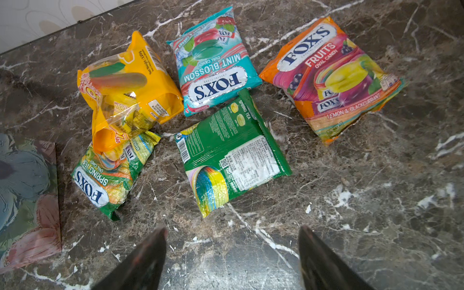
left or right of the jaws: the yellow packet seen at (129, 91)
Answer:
left
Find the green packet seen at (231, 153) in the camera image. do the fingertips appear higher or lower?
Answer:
lower
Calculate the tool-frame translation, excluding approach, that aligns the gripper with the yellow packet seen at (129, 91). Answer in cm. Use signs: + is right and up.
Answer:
-14.8, 4.5
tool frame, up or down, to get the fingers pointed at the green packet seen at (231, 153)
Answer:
down
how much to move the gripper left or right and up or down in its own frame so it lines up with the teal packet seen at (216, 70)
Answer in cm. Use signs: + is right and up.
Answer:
-2.1, 6.8
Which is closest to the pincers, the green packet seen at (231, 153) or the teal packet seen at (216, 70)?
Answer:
green packet
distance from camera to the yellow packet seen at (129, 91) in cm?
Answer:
23.9
